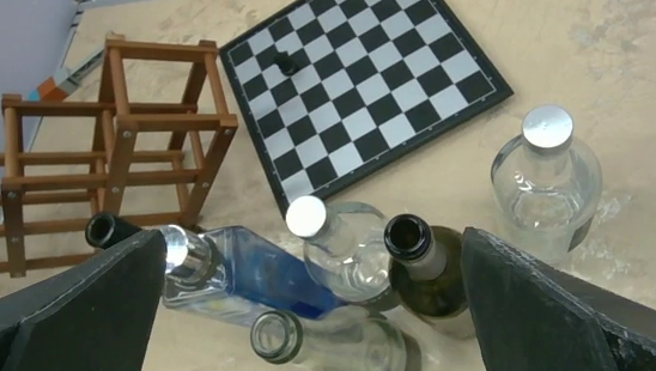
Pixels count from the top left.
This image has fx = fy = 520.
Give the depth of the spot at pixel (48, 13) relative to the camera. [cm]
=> 99.2cm
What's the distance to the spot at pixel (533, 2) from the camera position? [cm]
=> 66.7cm
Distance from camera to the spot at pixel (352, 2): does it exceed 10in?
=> yes
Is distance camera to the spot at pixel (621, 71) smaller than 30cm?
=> no
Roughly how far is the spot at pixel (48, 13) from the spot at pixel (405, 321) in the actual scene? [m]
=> 0.899m
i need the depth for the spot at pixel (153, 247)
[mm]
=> 140mm
